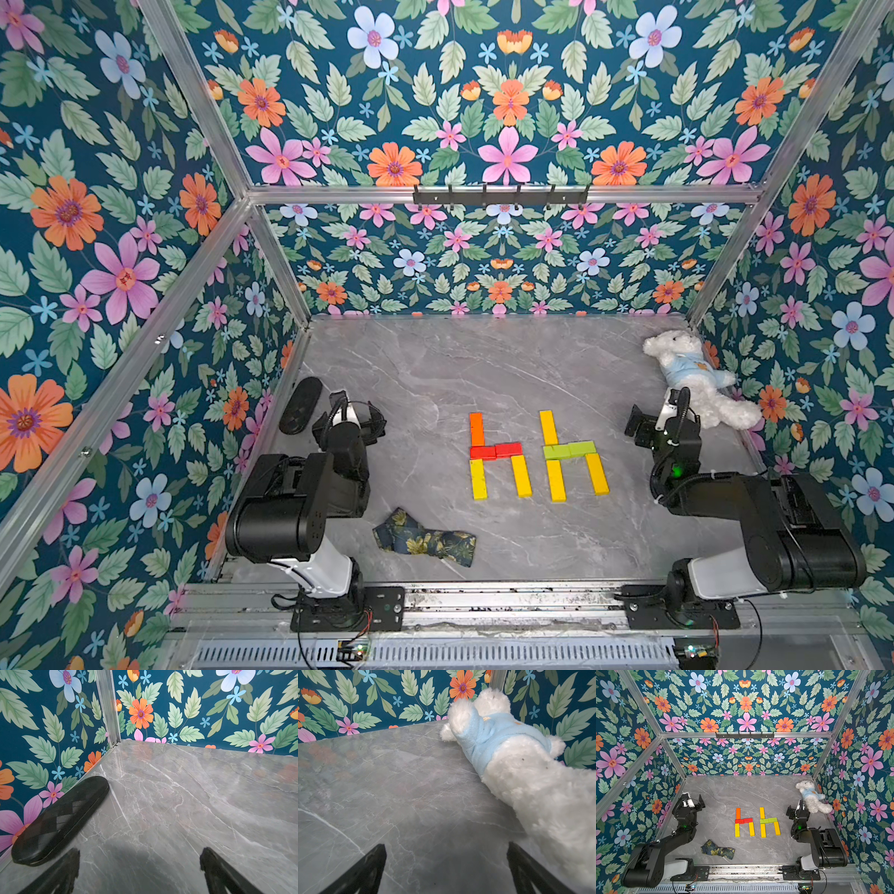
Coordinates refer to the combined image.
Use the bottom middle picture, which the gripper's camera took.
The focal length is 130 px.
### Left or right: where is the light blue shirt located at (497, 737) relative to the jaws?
To reach the light blue shirt located at (497, 737), the hand has to go right.

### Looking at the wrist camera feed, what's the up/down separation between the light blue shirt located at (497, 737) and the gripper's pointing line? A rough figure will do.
On the wrist cam picture, the light blue shirt located at (497, 737) is away from where the fingers aim, vertically, by 63 mm up.

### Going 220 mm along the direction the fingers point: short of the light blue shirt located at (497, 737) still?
No.

